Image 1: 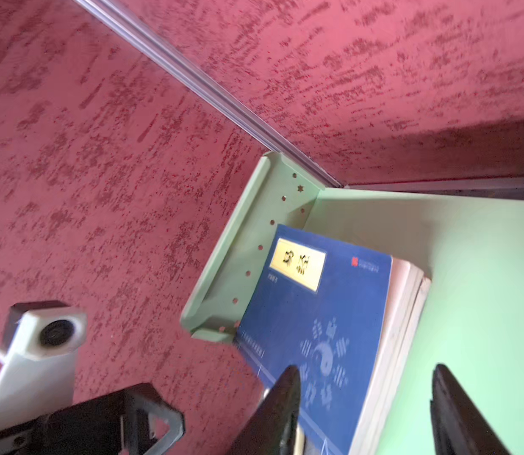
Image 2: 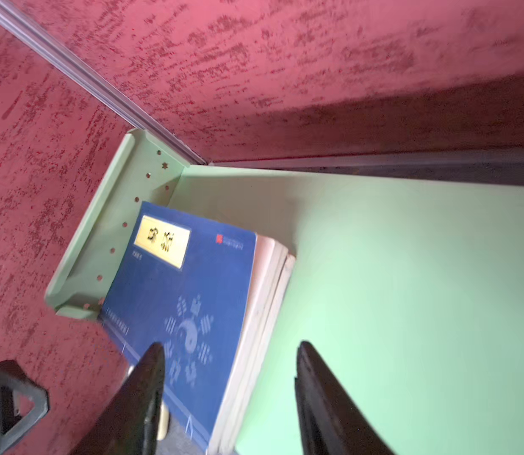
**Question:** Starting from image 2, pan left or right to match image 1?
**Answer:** left

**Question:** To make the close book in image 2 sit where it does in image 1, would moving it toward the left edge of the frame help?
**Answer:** no

